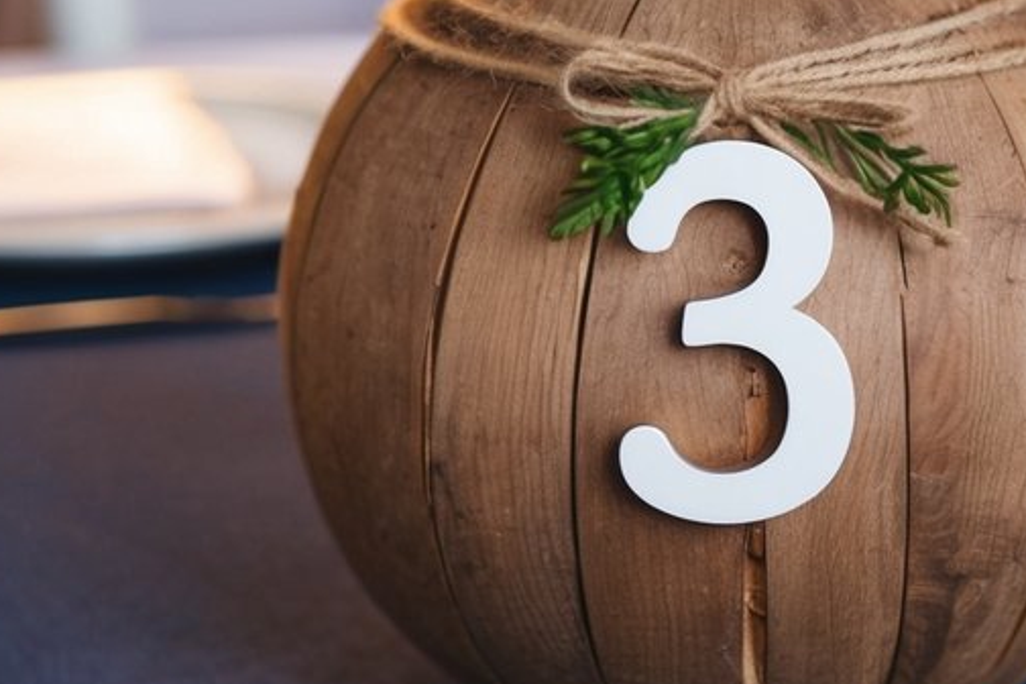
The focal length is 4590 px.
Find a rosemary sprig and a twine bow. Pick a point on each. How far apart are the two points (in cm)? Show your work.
Rosemary sprig: at (674, 129), depth ≈ 99.9 cm
Twine bow: at (744, 100), depth ≈ 101.0 cm
Offset in the image plane ≈ 1.6 cm
Depth offset = 101.0 - 99.9 = 1.1 cm
Distance = sqrt(offset in the image plane^2 + depth offset^2) = sqrt(1.6^2 + 1.1^2) = 1.9 cm
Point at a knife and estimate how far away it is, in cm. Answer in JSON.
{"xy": [104, 316], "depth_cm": 132.1}
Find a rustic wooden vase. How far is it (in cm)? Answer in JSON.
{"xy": [589, 328], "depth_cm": 100.1}
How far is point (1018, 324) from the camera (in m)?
1.01
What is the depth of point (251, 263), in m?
1.38
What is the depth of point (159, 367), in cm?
128.5
